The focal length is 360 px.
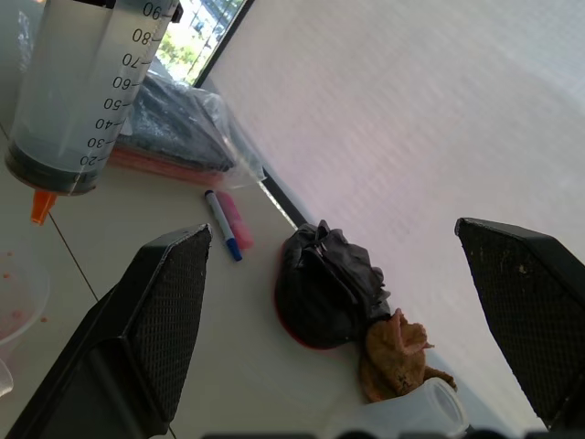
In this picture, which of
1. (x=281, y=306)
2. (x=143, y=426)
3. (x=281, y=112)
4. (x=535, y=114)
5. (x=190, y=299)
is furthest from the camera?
(x=281, y=112)

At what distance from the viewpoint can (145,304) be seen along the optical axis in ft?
0.21

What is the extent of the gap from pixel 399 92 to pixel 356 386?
0.57 m

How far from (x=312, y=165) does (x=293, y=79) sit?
217 millimetres

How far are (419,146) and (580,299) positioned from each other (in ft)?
2.39

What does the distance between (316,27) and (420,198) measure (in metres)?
0.47

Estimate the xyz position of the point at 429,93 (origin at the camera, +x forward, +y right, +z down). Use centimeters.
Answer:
(71.2, 27.9, -24.9)

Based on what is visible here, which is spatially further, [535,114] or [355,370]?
[535,114]

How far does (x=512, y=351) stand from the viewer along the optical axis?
0.08 meters

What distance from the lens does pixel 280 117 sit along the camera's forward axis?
0.90m

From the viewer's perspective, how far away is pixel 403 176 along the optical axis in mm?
761

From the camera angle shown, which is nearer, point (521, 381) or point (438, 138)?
point (521, 381)

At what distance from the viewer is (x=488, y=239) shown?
3.46 inches

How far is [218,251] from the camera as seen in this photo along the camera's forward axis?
0.49 m

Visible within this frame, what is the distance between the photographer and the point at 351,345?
536 mm

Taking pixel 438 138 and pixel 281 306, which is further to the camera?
pixel 438 138

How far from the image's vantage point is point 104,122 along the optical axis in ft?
0.60

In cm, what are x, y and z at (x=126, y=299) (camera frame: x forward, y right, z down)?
(6.5, -3.0, 1.5)

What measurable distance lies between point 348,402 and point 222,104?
0.51m

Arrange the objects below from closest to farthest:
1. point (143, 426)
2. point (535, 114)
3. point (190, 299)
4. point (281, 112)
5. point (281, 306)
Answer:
point (143, 426), point (190, 299), point (281, 306), point (535, 114), point (281, 112)

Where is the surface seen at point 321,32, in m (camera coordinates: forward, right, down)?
(0.833, 0.074, -0.435)

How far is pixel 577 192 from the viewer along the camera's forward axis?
23.44 inches

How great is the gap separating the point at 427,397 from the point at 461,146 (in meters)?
0.52
